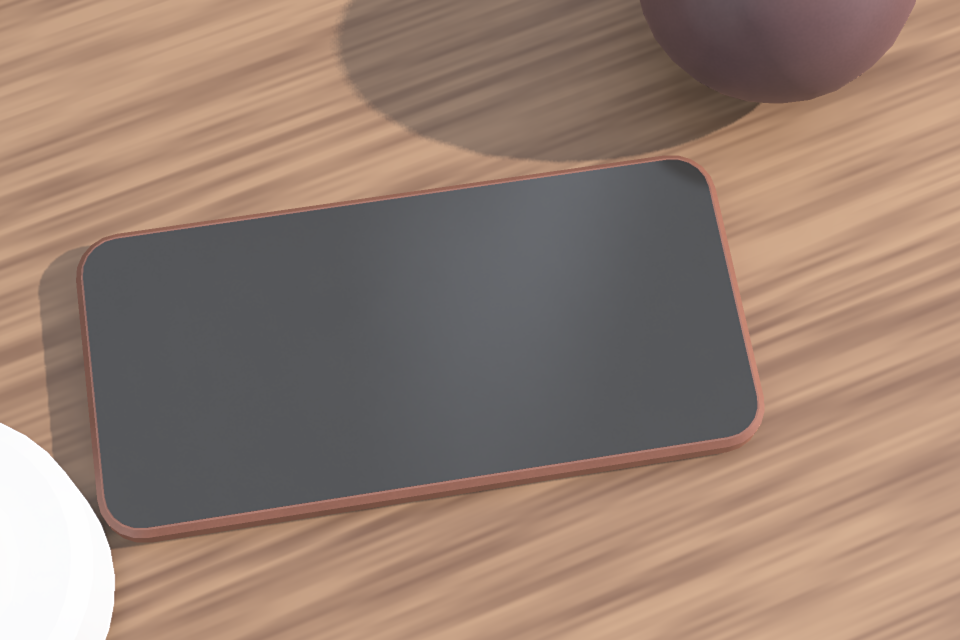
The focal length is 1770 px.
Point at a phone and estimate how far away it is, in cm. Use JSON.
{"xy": [412, 347], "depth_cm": 42.5}
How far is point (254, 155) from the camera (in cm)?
45.0
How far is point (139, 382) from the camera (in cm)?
42.1
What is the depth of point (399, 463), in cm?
41.5
